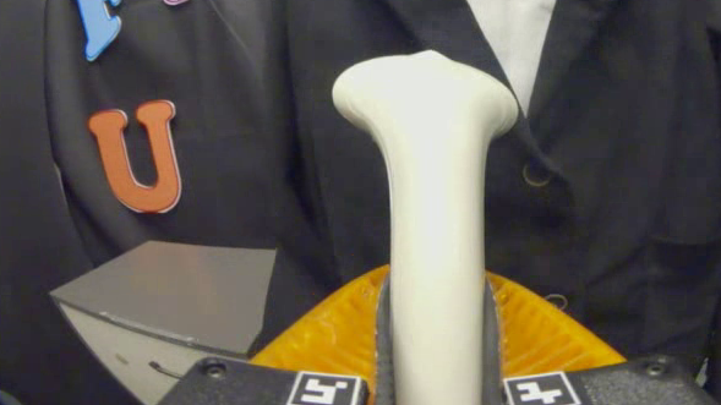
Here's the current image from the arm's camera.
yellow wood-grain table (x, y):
No yellow wood-grain table in view.
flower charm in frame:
False.
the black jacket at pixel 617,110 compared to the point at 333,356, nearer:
The point at 333,356.
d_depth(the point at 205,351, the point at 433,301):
0.28 m.
